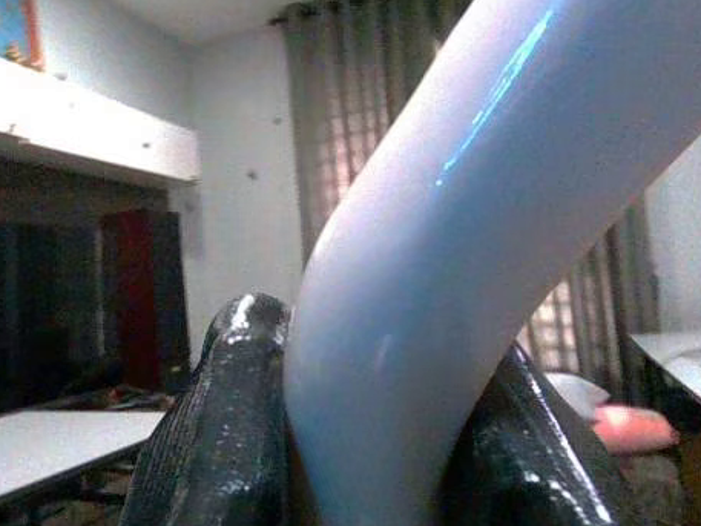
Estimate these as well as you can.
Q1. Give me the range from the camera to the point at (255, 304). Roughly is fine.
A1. 8 cm.

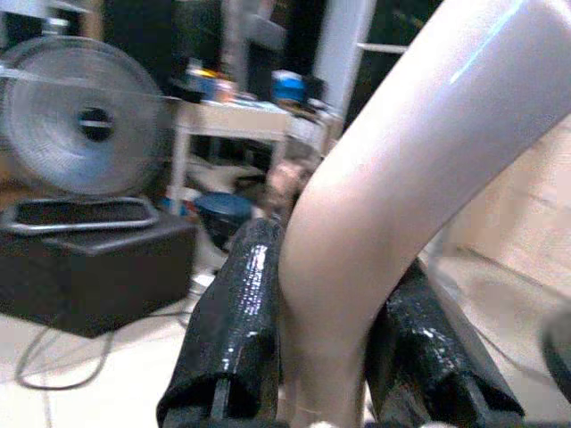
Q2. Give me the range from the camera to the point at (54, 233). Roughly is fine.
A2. 92 cm.

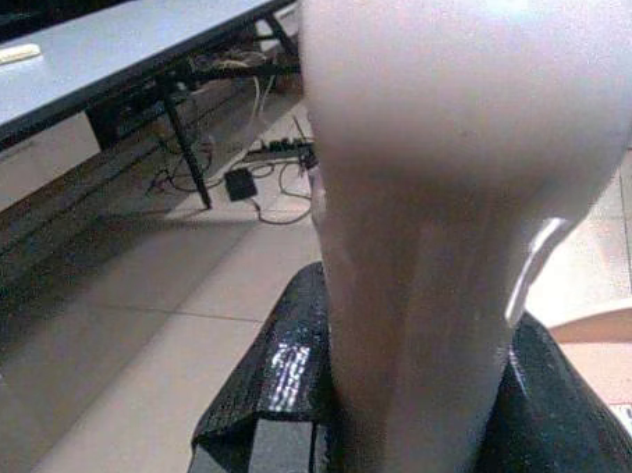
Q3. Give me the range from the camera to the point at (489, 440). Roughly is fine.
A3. 6 cm.

